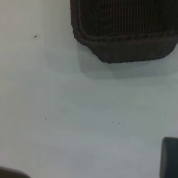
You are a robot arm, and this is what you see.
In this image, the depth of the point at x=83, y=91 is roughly 498 mm.
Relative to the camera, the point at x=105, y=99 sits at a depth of 489 mm.
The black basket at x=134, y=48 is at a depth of 451 mm.
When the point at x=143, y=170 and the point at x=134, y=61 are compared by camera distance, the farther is the point at x=134, y=61.
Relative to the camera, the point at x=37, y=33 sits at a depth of 565 mm.
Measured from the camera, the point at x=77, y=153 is 445 mm away.
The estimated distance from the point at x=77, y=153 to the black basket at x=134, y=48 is 186 mm.
